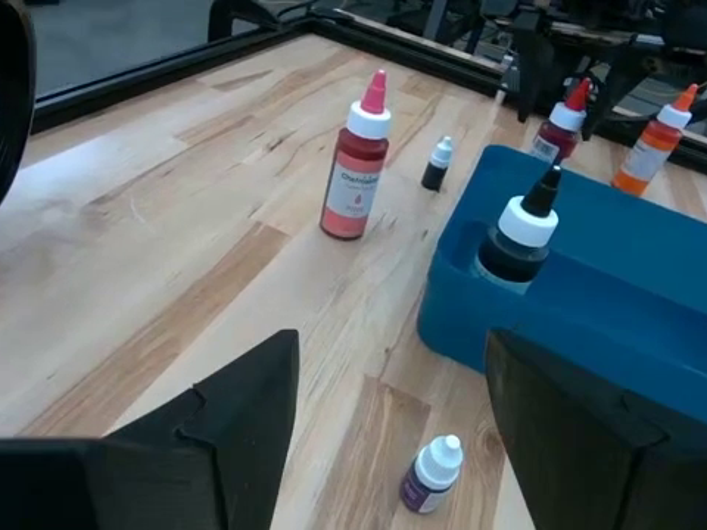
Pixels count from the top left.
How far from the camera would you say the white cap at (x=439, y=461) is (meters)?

0.195 meters

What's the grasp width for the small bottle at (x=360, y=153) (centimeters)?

3.4 centimeters

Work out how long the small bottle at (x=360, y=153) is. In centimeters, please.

11.8 centimeters

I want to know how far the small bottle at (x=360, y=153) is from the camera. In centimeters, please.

31.1 centimeters

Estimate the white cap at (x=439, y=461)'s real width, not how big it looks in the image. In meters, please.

0.020 meters

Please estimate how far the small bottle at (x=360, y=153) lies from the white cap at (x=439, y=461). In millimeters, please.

195 millimeters

